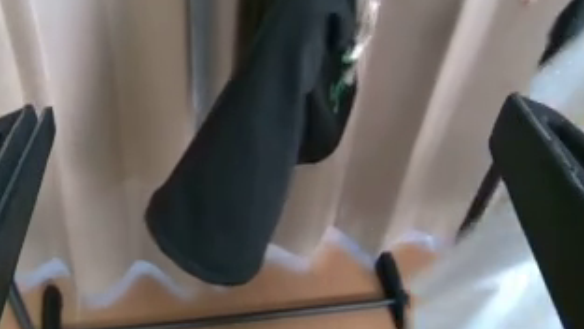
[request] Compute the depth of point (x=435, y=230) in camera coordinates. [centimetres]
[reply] 148.2 cm
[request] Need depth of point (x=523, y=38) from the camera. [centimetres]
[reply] 106.9 cm
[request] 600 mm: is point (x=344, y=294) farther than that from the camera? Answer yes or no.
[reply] yes
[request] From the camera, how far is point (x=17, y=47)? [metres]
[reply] 0.849 m
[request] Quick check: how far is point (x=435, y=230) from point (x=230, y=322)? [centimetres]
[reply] 52.9 cm
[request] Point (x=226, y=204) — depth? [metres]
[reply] 0.534 m
